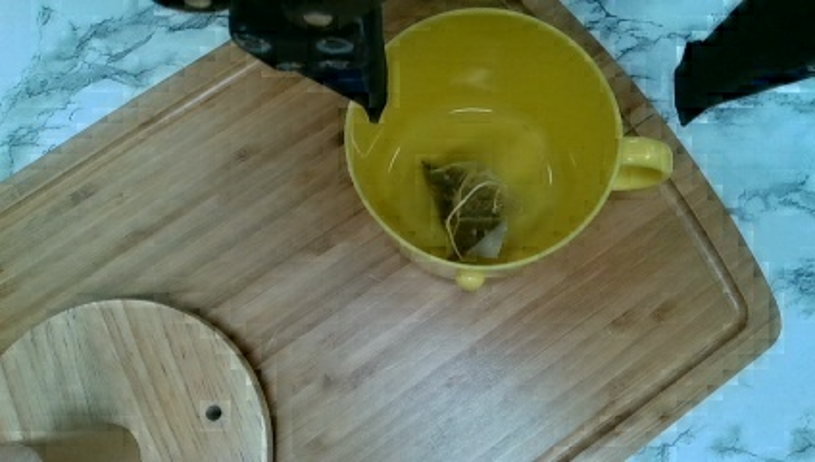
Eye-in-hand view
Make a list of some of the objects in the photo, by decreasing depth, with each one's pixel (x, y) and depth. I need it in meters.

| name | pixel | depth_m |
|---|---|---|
| wooden cutting board | [223, 193] | 0.313 |
| tea bag | [469, 199] | 0.294 |
| yellow cup | [512, 93] | 0.288 |
| wooden cutting board | [102, 380] | 0.272 |

